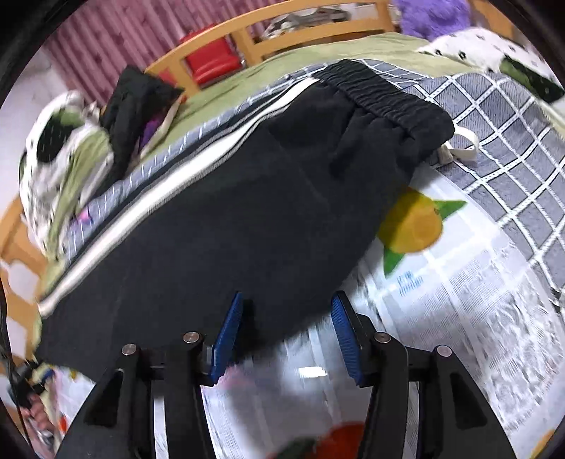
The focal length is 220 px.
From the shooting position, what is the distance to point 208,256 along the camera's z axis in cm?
15.4

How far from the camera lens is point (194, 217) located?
0.179 metres

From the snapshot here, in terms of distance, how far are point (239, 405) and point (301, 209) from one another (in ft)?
0.439

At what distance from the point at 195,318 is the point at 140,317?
0.209 ft

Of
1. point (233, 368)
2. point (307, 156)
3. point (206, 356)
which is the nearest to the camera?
point (206, 356)

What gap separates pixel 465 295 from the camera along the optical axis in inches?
3.50

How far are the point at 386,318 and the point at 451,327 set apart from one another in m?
0.039

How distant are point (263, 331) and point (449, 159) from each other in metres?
0.192

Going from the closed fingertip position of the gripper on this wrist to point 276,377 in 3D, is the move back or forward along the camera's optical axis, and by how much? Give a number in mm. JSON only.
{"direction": "back", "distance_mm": 24}

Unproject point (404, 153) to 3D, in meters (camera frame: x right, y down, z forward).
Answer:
(0.078, -0.059, 0.122)

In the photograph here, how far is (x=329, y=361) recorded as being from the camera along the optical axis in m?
0.101

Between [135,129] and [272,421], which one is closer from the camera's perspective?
[272,421]

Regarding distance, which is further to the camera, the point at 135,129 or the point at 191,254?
the point at 135,129

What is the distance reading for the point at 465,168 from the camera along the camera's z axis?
12.9 centimetres

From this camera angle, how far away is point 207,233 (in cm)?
16.4

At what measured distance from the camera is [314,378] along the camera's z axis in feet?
0.324

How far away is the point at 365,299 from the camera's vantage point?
11.2 cm

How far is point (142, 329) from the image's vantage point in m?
0.140

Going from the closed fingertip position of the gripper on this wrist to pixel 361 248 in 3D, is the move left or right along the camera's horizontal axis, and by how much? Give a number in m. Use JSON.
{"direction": "right", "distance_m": 0.042}

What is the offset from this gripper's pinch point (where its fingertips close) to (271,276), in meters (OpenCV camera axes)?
(-0.010, -0.015, 0.002)

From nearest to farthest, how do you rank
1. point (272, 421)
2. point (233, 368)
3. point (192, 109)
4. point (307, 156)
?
point (272, 421)
point (233, 368)
point (307, 156)
point (192, 109)

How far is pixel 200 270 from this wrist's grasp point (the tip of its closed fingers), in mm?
69

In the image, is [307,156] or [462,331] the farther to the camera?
[307,156]

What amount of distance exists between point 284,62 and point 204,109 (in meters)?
0.302

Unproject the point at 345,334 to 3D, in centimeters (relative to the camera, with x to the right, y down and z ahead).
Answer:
(2.6, 4.1, 8.7)

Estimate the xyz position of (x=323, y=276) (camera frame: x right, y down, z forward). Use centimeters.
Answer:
(2.1, 2.0, 12.0)

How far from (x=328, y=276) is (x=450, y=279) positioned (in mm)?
73
